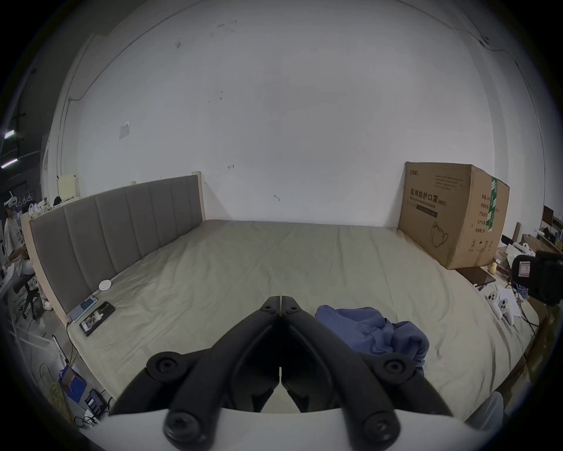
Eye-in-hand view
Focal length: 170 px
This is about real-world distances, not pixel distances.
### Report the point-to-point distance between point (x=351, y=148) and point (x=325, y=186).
30.6 centimeters

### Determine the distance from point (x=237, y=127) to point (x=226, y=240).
77.2 centimeters

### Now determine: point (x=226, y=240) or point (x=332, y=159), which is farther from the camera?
point (x=332, y=159)

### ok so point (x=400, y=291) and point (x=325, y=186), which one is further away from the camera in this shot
point (x=325, y=186)

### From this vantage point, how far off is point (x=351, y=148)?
94.4 centimeters

